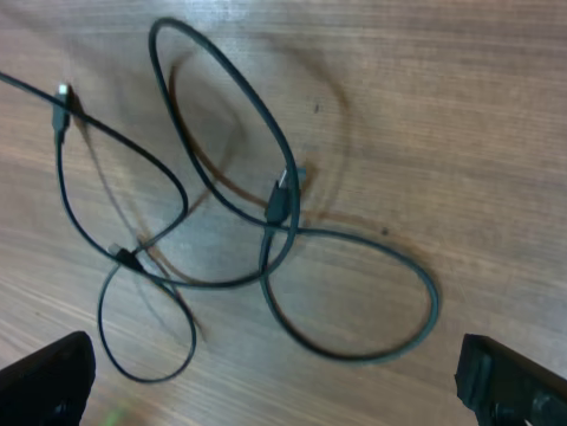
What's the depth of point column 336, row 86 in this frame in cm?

From where the picture was taken, point column 336, row 86 is about 19.1cm away.

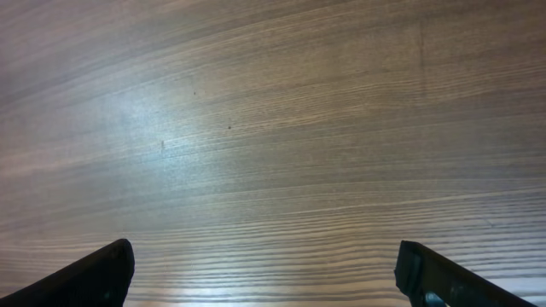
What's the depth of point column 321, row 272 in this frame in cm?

From where the picture was taken, point column 321, row 272 is about 38.2cm away.

